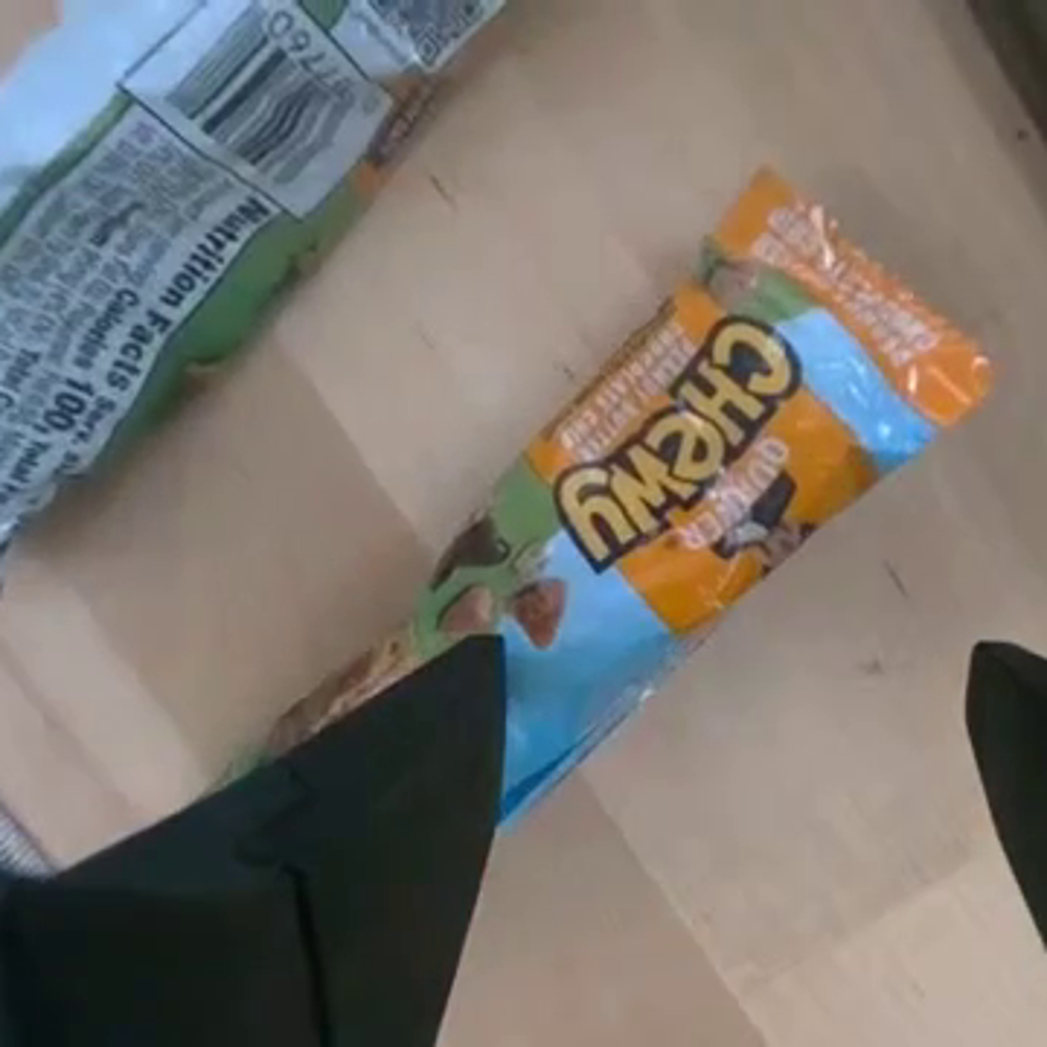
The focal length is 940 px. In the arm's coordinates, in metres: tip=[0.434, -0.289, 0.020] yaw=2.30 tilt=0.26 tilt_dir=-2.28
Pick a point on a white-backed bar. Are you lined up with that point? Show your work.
White-backed bar: pixel (62, 292)
Going straight down, the gripper lands at: (727, 641)
Error right in the image: about -0.074 m
Error up in the image: about 0.043 m
Image right, in the arm's axes = (cos(yaw), sin(yaw)) = (cos(2.30), sin(2.30)) = (-0.666, 0.746)
Image up, in the arm's axes = (-sin(yaw), cos(yaw)) = (-0.746, -0.666)
Move = error right * image right + error up * image up = -0.074 * (-0.666, 0.746) + 0.043 * (-0.746, -0.666) = (0.017, -0.084) m
New position = tip + move = (0.434, -0.289) + (0.017, -0.084) = (0.451, -0.373) m
Length of the move = sqrt(0.017^2 + (-0.084)^2) = 0.086 m
Lined up (within 0.02 m)? 0.086 >= 0.02, so no
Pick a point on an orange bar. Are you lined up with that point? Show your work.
Orange bar: pixel (716, 478)
Going straight down, the gripper lands at: (727, 641)
Error right in the image: about -0.003 m
Error up in the image: about 0.023 m
Image right, in the arm's axes = (cos(yaw), sin(yaw)) = (cos(2.30), sin(2.30)) = (-0.666, 0.746)
Image up, in the arm's axes = (-sin(yaw), cos(yaw)) = (-0.746, -0.666)
Move = error right * image right + error up * image up = -0.003 * (-0.666, 0.746) + 0.023 * (-0.746, -0.666) = (-0.015, -0.018) m
New position = tip + move = (0.434, -0.289) + (-0.015, -0.018) = (0.419, -0.307) m
Length of the move = sqrt((-0.015)^2 + (-0.018)^2) = 0.023 m
Lined up (within 0.02 m)? 0.023 >= 0.02, so no
